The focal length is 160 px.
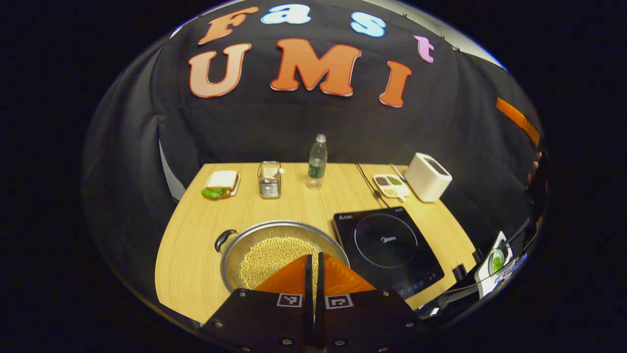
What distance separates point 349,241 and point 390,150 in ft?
2.25

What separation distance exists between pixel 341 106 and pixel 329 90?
0.303ft

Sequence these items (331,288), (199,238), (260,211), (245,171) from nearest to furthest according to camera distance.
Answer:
(331,288) → (199,238) → (260,211) → (245,171)

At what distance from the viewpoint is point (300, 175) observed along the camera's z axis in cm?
62.0

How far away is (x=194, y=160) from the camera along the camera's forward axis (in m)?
0.65

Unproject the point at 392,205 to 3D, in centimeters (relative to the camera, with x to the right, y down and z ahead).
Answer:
(30.1, 11.3, 53.6)

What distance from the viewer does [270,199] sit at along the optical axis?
48.6 centimetres

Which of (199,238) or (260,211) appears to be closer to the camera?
(199,238)

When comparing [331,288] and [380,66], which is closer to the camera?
[331,288]

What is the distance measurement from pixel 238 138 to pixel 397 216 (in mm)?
715

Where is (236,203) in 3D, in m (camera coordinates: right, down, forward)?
(-0.238, 0.088, 0.446)

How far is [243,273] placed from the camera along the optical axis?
0.26m

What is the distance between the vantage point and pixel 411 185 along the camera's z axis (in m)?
0.65

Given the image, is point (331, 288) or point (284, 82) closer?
point (331, 288)

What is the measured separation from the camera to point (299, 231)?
0.33 metres

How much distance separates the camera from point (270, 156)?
718mm

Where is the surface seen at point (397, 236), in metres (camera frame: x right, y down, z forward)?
(0.224, 0.172, 0.349)

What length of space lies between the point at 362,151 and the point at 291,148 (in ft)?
1.20

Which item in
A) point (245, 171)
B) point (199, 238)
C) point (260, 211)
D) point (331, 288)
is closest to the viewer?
point (331, 288)

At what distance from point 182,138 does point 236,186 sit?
45.5 centimetres

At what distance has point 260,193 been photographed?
0.48 metres

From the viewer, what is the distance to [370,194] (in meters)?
0.57

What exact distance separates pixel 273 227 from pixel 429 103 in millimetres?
1004
